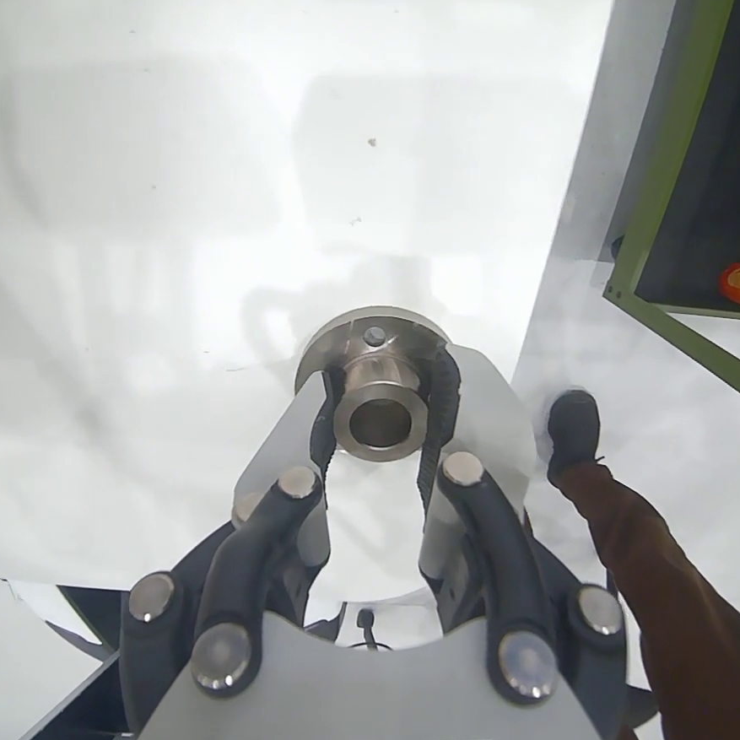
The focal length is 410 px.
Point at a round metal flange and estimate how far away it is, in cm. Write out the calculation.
Pixel: (382, 352)
Endpoints: (349, 452), (384, 306)
Size in the image = √((384 − 349)² + (452 − 306)²) = 150 px
Physical size ≈ 4.5 cm
Depth = focal length × physical size / size in the image = 410 × 4.5 / 150 = 12.3 cm
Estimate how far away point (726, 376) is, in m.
0.414
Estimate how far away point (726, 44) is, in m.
0.454
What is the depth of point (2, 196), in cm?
10.6
